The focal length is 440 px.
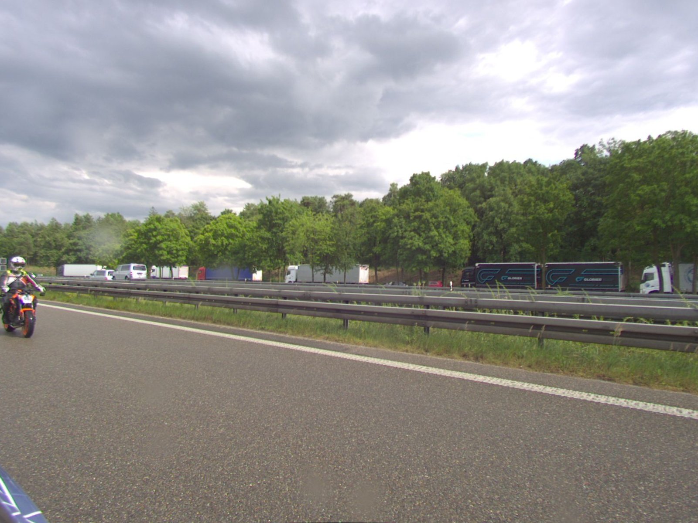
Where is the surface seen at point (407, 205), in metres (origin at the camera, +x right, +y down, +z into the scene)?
(5.67, -5.29, 42.67)

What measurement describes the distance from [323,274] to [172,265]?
33.0m

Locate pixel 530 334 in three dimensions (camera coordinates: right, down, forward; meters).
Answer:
(2.70, 1.06, 6.51)

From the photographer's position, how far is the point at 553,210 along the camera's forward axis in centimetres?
3751

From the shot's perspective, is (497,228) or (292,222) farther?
(497,228)

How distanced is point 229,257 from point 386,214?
2624 centimetres

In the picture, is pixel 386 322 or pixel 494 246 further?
pixel 494 246

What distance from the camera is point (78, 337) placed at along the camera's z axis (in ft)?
30.3

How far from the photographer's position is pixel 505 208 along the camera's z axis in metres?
59.7

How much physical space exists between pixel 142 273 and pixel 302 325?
3909 cm

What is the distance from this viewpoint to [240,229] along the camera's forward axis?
61432 millimetres

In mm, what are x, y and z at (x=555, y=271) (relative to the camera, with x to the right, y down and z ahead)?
(23963, 1119, 51054)

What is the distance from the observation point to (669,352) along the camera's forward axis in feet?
20.8

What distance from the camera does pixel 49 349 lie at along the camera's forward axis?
7916 mm

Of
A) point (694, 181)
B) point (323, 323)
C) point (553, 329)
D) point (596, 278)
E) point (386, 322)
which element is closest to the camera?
point (553, 329)

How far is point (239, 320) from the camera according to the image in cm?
1076

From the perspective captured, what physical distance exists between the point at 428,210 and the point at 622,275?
23.3m

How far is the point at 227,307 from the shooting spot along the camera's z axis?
37.8 feet

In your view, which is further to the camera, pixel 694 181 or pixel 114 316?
pixel 694 181

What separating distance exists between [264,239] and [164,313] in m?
44.6

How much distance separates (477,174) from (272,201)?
33791mm

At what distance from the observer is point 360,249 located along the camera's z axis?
47.2 m

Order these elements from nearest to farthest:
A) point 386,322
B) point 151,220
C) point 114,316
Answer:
point 386,322, point 114,316, point 151,220
